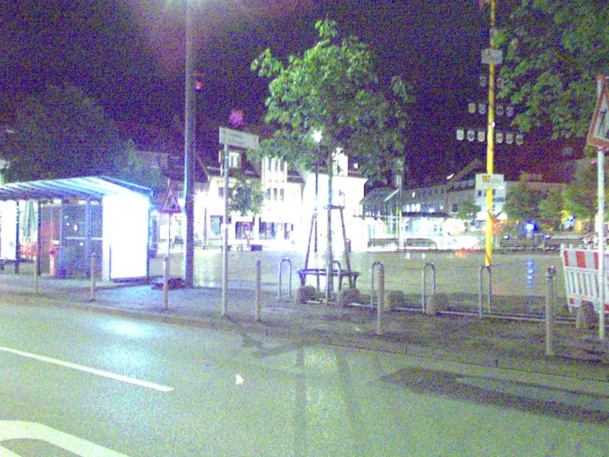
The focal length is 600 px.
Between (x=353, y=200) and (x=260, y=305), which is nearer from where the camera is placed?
(x=260, y=305)

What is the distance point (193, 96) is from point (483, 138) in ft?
46.3

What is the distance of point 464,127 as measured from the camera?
2414cm

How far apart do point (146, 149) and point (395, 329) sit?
43.3 meters

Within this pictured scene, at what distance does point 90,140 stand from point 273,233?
108 ft

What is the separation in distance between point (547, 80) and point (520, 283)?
329 inches

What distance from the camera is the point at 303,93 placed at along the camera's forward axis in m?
11.1

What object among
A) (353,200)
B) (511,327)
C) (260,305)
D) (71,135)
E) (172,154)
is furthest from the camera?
(353,200)

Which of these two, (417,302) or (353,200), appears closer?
(417,302)

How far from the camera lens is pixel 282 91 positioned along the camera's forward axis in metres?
11.8

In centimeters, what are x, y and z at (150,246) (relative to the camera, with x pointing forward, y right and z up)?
(1468, -386, -44)

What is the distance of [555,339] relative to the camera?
809 centimetres

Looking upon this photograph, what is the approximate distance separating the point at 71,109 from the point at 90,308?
79.5 ft

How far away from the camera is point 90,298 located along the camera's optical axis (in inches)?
470

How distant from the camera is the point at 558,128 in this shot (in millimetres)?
10341

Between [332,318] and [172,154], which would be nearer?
[332,318]

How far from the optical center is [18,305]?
1142cm

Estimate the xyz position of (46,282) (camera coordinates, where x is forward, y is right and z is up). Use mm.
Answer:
(15398, -6976, -1435)

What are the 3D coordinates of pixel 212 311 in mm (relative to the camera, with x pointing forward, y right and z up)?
(10008, -1557, -1360)

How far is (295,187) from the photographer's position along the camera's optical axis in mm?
61231

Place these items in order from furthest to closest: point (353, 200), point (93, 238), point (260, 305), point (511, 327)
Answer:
1. point (353, 200)
2. point (93, 238)
3. point (260, 305)
4. point (511, 327)

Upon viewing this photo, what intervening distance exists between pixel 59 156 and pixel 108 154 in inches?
105

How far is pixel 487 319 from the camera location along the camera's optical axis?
9642mm
